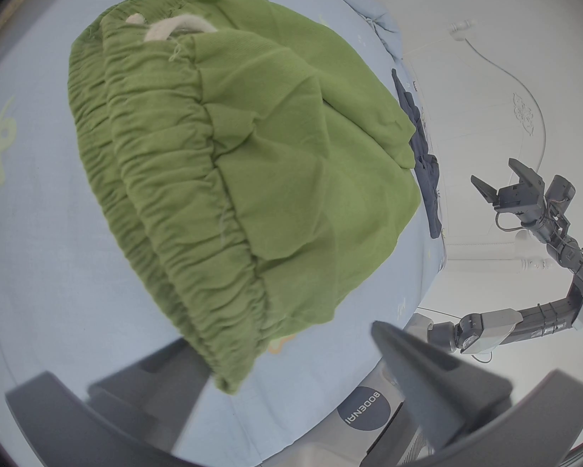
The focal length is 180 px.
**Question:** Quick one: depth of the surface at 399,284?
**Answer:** 0.306 metres or so.

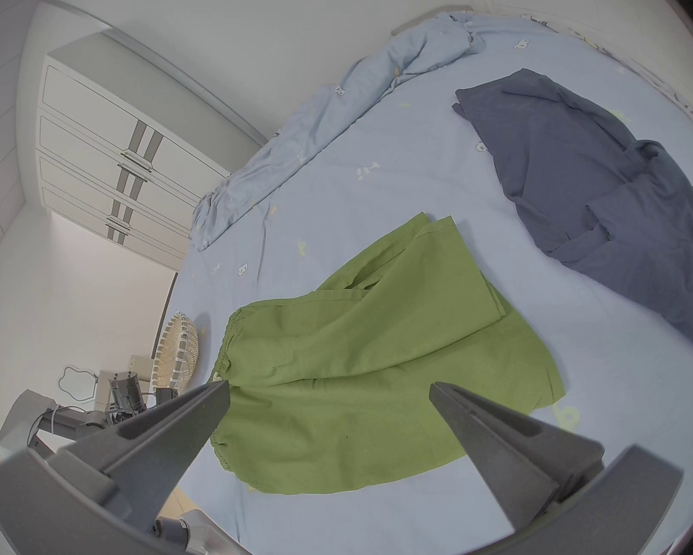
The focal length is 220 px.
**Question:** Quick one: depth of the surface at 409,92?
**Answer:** 0.448 metres or so.

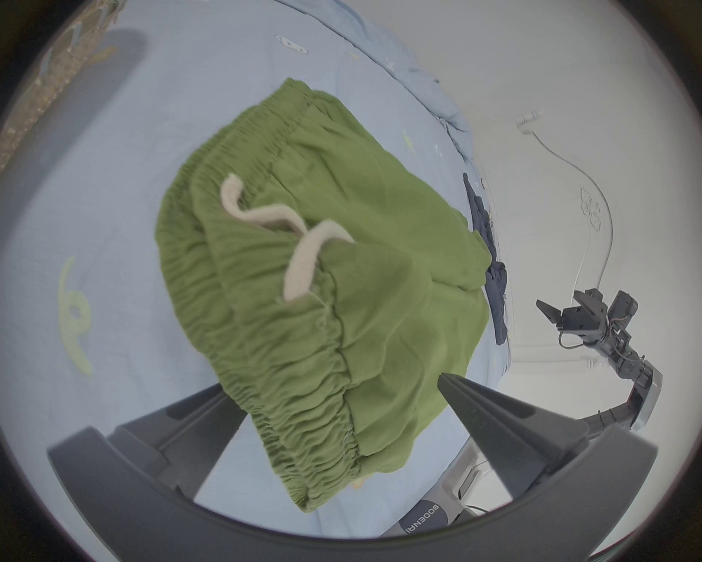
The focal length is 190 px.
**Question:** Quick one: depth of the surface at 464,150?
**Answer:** 0.653 metres or so.

